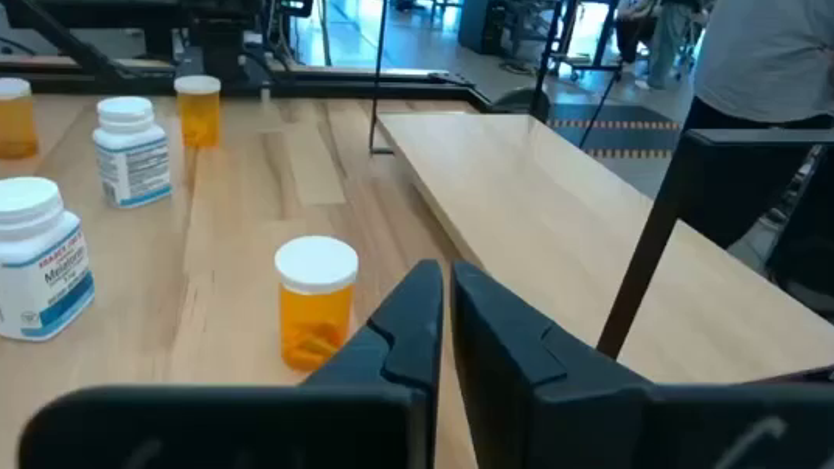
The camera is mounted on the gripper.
Against the white-capped white bottle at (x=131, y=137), in depth from the camera, the round white cap at (x=13, y=202) is closer.
The correct sideways move for the gripper to line up with the round white cap at (x=13, y=202) is to the left.
To reach the horizontal middle of the picture, the white-capped white bottle must slide right.
